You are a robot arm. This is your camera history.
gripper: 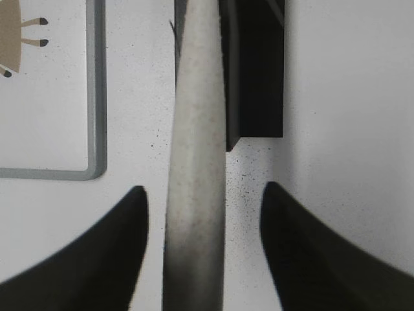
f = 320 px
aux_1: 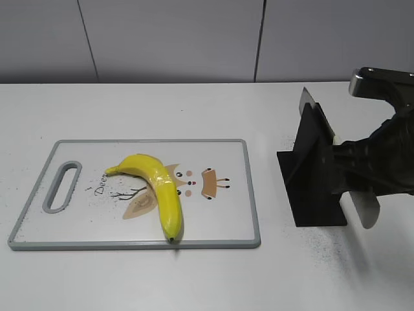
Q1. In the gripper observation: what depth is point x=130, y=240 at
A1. 10 cm

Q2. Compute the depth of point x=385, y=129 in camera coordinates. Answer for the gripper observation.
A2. 22 cm

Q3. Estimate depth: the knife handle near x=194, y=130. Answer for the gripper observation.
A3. 10 cm

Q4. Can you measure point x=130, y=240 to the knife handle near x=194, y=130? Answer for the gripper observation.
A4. 4 cm

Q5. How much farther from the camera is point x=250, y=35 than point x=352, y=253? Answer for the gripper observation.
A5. 15 cm

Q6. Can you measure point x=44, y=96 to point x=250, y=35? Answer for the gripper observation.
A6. 16 cm

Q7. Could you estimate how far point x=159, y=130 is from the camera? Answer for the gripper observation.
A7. 24 cm

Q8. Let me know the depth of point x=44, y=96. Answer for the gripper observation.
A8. 25 cm

